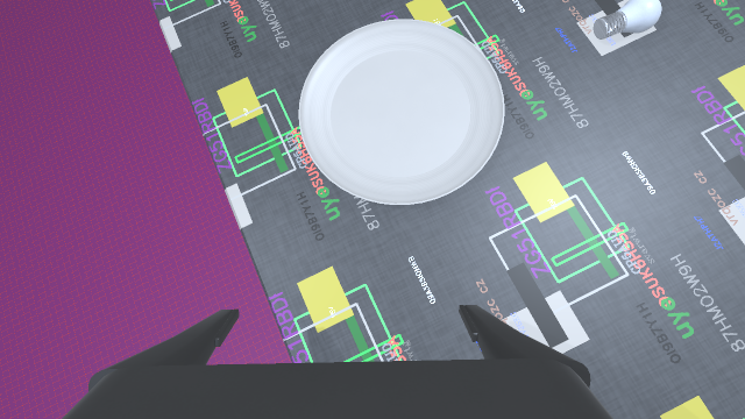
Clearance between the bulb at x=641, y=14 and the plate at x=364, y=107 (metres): 0.075
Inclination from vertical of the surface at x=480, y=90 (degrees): 73
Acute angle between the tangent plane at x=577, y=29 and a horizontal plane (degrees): 0
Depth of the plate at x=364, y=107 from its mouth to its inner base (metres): 0.007
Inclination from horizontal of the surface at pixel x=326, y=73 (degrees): 18
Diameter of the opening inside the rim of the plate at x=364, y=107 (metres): 0.134
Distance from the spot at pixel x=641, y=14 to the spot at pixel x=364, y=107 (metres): 0.188
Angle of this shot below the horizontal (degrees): 75
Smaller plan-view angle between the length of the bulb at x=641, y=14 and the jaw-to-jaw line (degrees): 20
